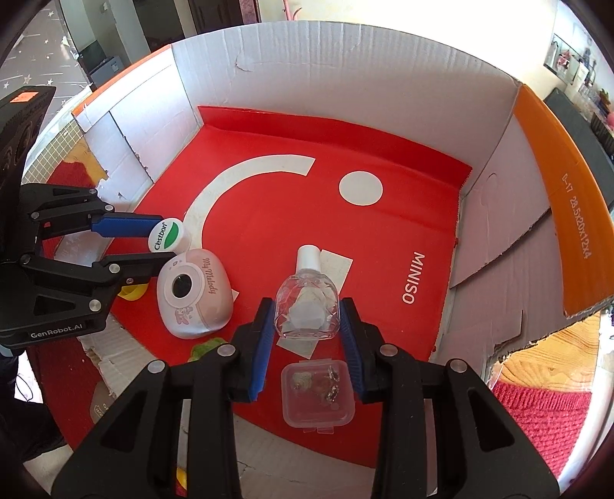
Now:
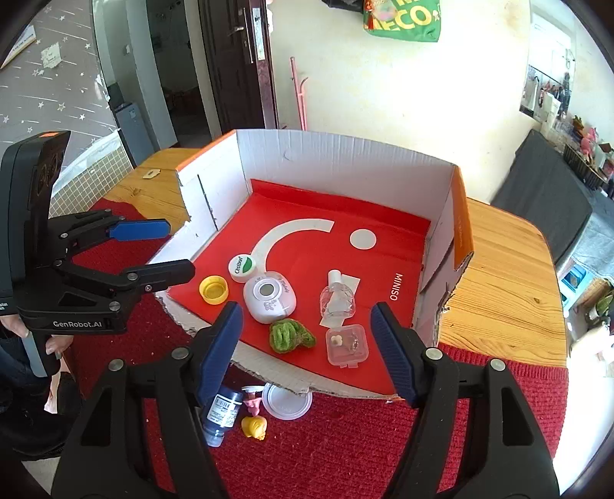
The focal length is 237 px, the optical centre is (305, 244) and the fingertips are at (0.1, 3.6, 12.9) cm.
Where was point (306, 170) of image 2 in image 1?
[270, 82]
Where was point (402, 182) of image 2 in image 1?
[428, 99]
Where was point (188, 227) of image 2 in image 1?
[105, 186]
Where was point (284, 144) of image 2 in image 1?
[235, 48]
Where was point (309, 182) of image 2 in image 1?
[276, 100]
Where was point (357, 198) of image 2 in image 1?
[353, 122]
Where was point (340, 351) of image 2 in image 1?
[306, 402]
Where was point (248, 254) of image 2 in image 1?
[177, 218]
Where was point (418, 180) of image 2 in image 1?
[455, 97]
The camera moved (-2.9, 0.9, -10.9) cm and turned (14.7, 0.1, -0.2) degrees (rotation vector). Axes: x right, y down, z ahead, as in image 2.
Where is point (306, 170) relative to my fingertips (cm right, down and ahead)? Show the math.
In image 1: (270, 82)
Lens distortion: too large to triangulate
Depth by eye ≈ 29.1 cm
Right of the camera ≈ 0.2 cm
Down from the camera ≈ -9.4 cm
Offset = (right, down, depth) − fingertips = (0.2, -9.4, 29.1) − (0.1, 3.6, 12.9) = (0.1, -13.0, 16.2) cm
Would the fingertips close on that exact spot? no
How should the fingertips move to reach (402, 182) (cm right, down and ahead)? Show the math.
In image 1: (428, 99)
Lens distortion: too large to triangulate
Depth by eye ≈ 24.4 cm
Right of the camera ≈ 10.9 cm
Down from the camera ≈ -6.9 cm
Offset = (right, down, depth) − fingertips = (10.9, -6.9, 24.4) − (0.1, 3.6, 12.9) = (10.8, -10.5, 11.5) cm
Would the fingertips close on that exact spot? no
